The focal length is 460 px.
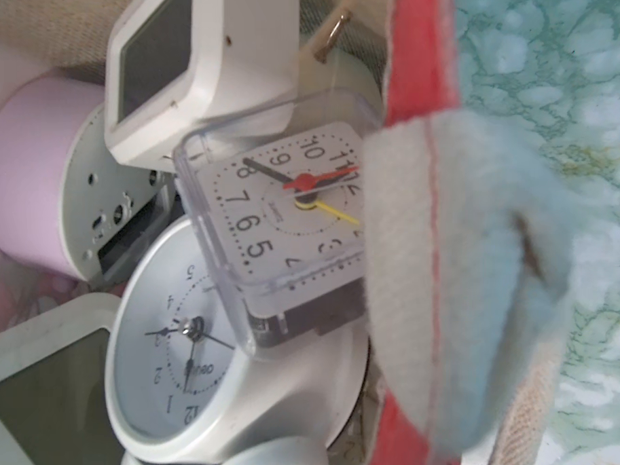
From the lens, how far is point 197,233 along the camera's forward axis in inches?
4.99

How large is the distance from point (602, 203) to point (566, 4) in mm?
110

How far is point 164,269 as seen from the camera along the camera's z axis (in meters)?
0.153

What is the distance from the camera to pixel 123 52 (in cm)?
15.5

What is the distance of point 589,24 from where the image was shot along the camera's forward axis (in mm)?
261

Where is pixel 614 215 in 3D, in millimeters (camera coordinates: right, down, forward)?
(177, -9, 256)

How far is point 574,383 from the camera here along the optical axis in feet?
0.861

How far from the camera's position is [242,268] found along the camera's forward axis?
119 mm

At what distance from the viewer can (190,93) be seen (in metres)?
0.130

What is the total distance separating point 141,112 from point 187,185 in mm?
33

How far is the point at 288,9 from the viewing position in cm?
13.9

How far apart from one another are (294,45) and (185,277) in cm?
7.6

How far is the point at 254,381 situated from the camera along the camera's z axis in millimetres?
119

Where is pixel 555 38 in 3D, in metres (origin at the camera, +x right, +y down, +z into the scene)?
(0.144, -0.105, 0.266)

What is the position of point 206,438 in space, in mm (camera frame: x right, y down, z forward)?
(-27, 51, 119)

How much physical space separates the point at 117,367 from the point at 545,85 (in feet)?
0.864

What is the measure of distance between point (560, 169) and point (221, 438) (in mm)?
241
